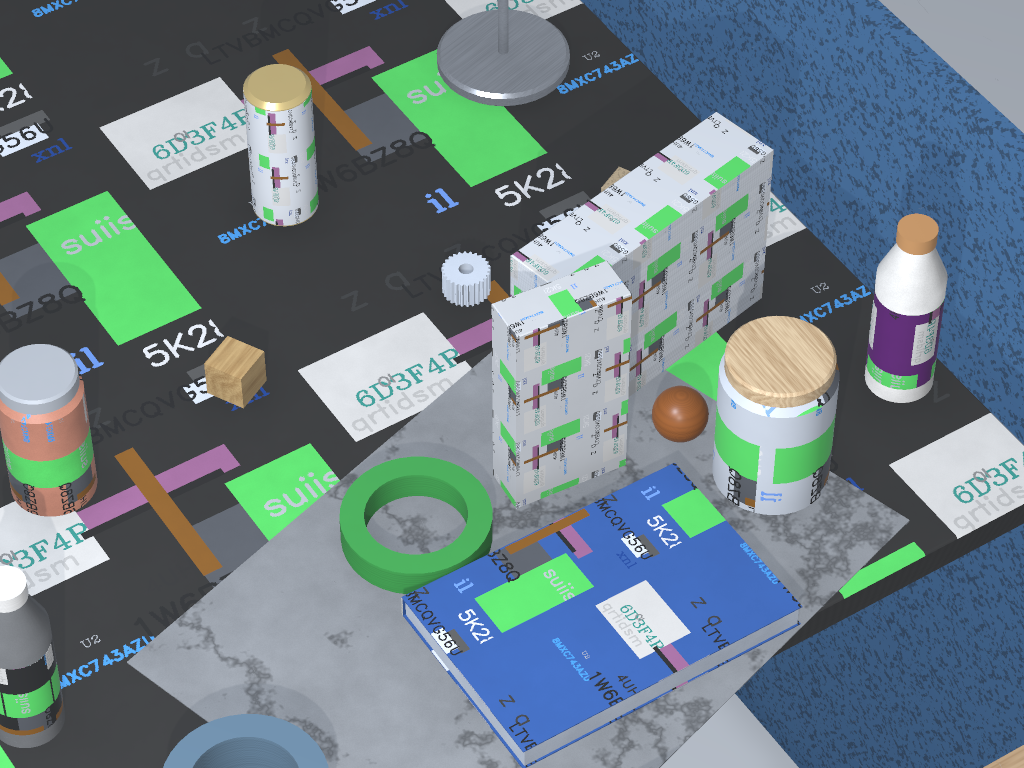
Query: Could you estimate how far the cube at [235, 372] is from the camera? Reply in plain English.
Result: The cube at [235, 372] sits about 2.49 meters away.
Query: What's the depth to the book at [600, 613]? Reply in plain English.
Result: Its depth is about 2.35 meters.
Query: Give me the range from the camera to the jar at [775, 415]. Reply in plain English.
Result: I'd estimate 2.35 meters.
